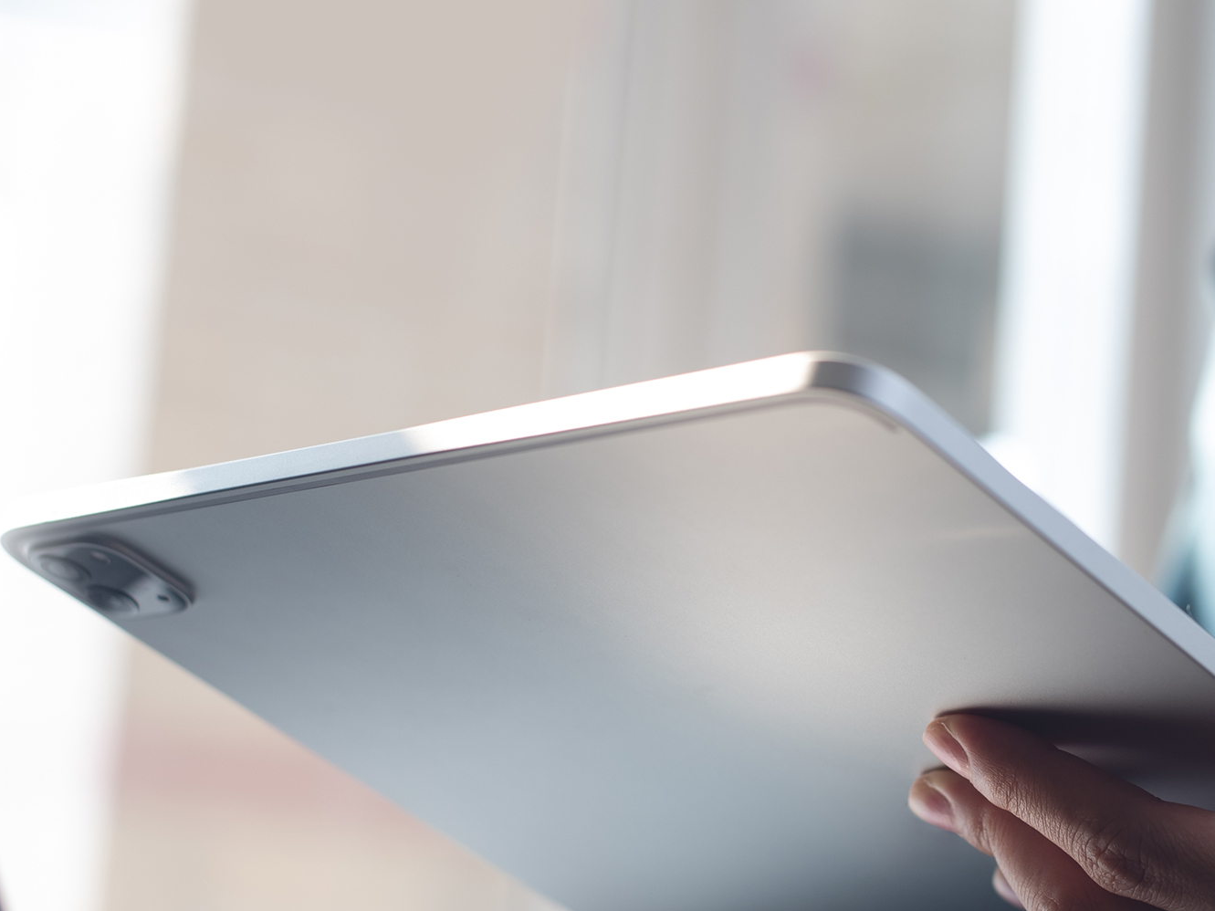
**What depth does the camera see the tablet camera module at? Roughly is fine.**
Estimated at 16 in.

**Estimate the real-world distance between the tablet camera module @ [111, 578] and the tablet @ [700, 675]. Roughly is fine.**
I get 5 in.

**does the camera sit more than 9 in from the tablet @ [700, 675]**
Yes

